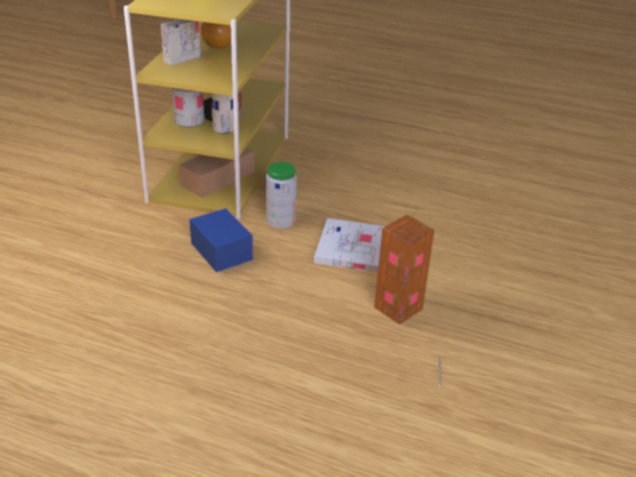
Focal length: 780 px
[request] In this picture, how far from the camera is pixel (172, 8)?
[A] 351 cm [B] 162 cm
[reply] [B] 162 cm
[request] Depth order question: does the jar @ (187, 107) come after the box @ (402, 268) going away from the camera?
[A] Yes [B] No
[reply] [A] Yes
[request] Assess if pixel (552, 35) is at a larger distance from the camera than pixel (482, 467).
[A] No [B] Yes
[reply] [B] Yes
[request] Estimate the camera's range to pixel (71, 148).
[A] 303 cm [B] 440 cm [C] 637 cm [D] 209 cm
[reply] [D] 209 cm
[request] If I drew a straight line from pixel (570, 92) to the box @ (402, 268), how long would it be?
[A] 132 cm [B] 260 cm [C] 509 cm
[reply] [A] 132 cm
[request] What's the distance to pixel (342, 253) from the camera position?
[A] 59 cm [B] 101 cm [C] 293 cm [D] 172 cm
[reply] [D] 172 cm
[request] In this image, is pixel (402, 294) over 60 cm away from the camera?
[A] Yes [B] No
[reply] [A] Yes
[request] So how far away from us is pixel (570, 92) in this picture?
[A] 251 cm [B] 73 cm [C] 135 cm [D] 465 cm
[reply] [A] 251 cm
